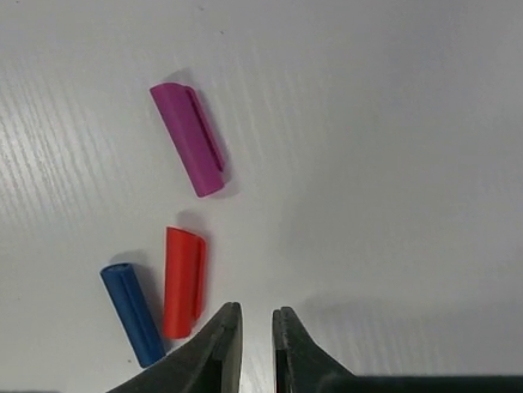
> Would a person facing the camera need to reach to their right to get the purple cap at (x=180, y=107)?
yes
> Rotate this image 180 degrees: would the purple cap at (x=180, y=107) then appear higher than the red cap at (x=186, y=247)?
no
